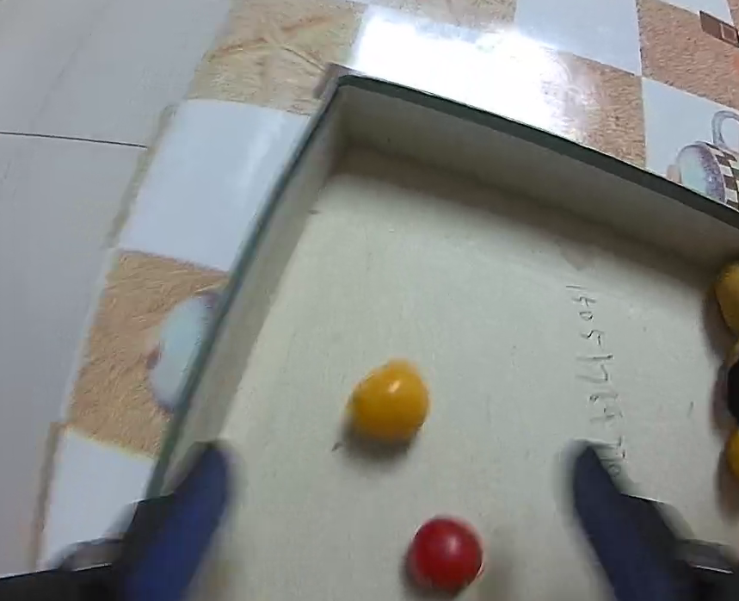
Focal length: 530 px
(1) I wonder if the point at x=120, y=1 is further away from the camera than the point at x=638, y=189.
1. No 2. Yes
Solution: 2
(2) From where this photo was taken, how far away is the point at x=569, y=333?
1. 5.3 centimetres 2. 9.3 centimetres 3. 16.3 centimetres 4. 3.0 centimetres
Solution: 3
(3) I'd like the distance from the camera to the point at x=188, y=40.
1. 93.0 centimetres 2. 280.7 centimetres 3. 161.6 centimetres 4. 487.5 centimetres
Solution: 1
